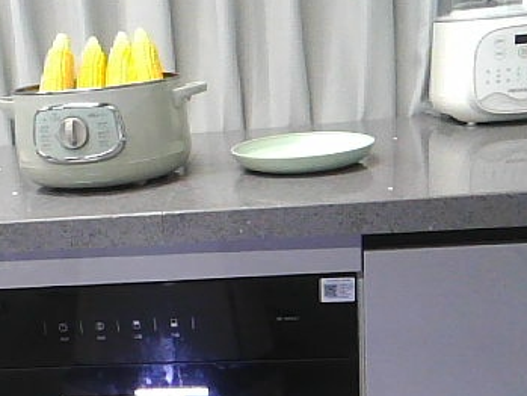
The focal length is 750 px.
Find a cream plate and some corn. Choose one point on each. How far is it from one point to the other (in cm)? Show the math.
Cream plate: pixel (349, 145), depth ≈ 105.9 cm
Corn: pixel (94, 58), depth ≈ 111.4 cm
Offset in the image plane ≈ 39.1 cm
Depth offset = 111.4 - 105.9 = 5.5 cm
Straight-line distance = √(offset in the image plane² + depth offset²) = √(39.1² + 5.5²) = 39.5 cm
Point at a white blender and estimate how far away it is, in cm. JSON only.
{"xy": [503, 47], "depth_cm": 115.3}
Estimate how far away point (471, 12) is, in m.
1.180
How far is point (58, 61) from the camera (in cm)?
108.0
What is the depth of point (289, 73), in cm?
140.2
